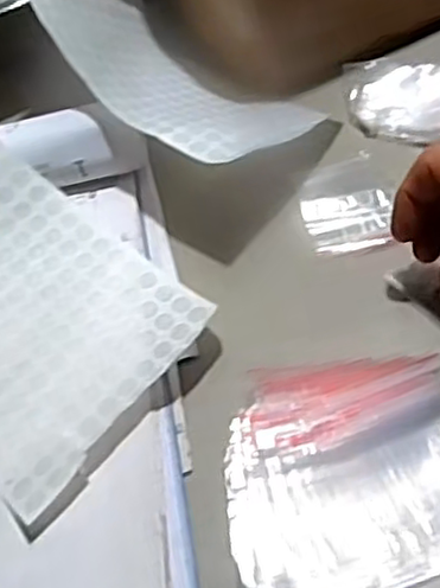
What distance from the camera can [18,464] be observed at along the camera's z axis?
36.3 cm

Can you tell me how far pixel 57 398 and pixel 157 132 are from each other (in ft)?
0.469

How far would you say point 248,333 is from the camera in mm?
399

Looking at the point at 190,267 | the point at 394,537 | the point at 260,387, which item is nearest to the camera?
the point at 394,537

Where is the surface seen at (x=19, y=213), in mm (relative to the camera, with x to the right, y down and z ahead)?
(-108, -44, 434)

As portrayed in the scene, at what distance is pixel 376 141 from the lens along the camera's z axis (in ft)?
1.512

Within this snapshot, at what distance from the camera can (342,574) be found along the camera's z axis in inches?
12.66

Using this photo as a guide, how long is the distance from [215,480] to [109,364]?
0.077 m

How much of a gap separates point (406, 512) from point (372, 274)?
12.6 centimetres

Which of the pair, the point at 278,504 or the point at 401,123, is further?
the point at 401,123

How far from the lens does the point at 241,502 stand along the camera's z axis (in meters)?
0.342

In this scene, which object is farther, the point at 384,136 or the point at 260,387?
the point at 384,136

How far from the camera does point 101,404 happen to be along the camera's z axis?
37.4cm

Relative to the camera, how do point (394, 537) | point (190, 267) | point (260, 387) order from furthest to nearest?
point (190, 267)
point (260, 387)
point (394, 537)

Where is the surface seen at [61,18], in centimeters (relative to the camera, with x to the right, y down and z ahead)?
(-9.3, -16.1, 45.3)

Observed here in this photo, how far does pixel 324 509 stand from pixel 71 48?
28.2cm

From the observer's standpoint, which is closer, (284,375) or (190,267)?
(284,375)

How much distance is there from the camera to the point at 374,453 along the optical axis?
34.2 cm

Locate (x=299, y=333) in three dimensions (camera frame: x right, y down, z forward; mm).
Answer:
(40, 20, 395)

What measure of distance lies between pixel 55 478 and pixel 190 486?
5.7 centimetres

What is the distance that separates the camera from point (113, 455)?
1.181 ft

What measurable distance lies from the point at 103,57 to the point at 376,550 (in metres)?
0.312

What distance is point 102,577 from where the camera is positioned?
330 mm
